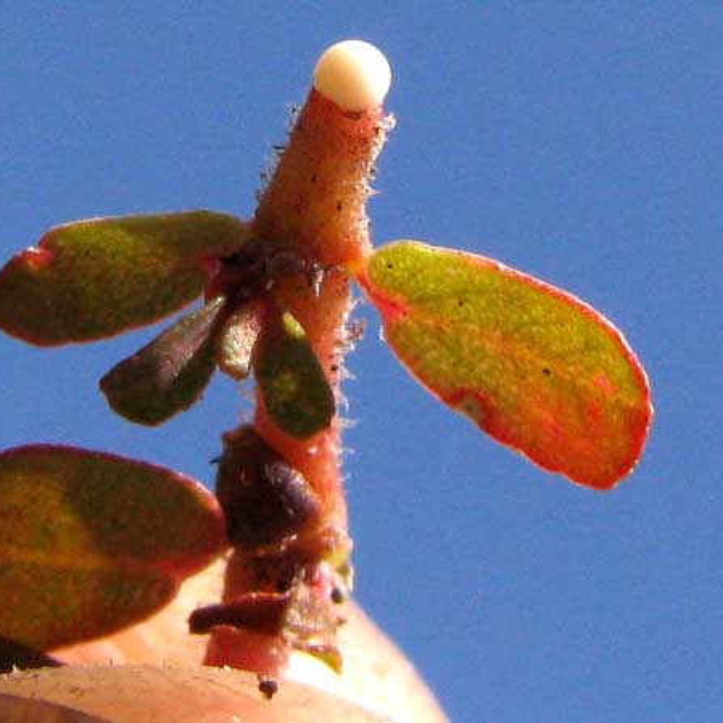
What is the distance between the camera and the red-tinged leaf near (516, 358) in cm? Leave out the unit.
4.9

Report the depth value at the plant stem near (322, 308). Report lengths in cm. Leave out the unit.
4.9

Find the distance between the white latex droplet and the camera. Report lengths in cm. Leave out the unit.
4.7

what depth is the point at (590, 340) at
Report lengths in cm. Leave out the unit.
4.9

